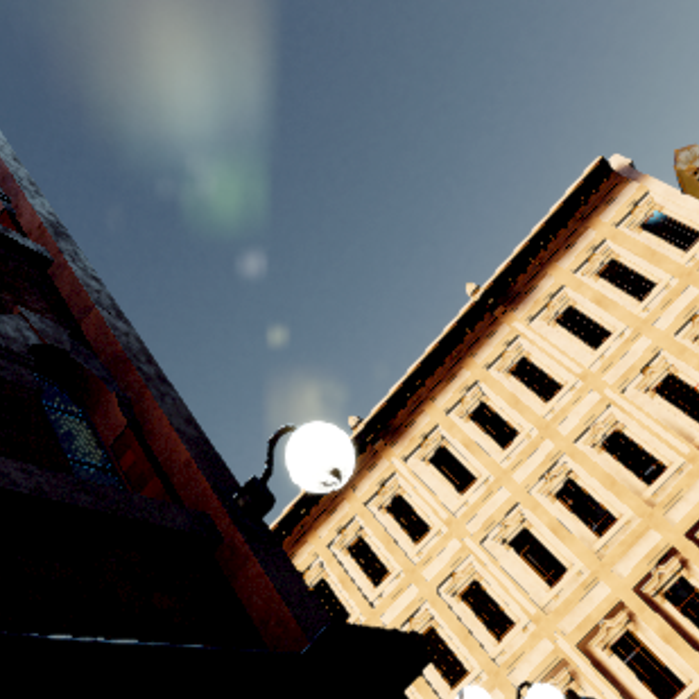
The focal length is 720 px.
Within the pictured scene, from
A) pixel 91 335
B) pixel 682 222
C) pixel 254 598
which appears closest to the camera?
pixel 254 598

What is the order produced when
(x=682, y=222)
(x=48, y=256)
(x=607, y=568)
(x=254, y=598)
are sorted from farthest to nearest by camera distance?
1. (x=682, y=222)
2. (x=607, y=568)
3. (x=48, y=256)
4. (x=254, y=598)

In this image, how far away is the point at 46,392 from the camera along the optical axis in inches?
142

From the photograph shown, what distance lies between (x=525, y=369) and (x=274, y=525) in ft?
27.2

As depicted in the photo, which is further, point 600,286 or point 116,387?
point 600,286

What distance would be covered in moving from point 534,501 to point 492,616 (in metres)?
2.92

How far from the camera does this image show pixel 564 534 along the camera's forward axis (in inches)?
702

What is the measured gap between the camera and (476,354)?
2057 cm

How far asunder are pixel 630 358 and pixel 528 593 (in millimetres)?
6121

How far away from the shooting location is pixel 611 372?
1861 centimetres

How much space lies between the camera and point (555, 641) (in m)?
17.2

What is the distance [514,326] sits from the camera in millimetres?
20196

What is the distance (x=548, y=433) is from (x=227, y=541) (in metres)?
16.6

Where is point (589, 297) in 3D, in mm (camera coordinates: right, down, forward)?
(6054, -1402, 19455)

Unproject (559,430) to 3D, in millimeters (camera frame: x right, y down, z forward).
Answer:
(5062, 1947, 18745)

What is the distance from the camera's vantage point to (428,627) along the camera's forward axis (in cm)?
1885

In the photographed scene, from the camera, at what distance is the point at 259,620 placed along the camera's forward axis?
295 centimetres

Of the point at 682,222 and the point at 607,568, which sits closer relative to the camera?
the point at 607,568

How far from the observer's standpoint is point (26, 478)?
94.0 inches

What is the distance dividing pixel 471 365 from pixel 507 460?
2751mm

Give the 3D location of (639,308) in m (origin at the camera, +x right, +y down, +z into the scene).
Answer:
(7.04, -1.07, 18.85)

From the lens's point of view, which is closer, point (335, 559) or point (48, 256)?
point (48, 256)

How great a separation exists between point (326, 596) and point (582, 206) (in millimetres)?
12741
